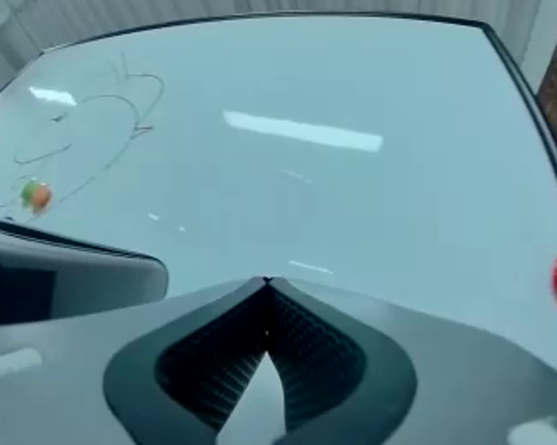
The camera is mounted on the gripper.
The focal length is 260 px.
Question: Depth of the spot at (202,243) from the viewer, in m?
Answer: 0.175 m

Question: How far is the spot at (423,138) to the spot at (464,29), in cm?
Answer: 24.2 cm

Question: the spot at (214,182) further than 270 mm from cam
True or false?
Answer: false

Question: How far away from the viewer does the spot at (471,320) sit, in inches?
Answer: 5.0 in

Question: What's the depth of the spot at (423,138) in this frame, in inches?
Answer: 7.2 in

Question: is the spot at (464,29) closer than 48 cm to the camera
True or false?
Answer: true

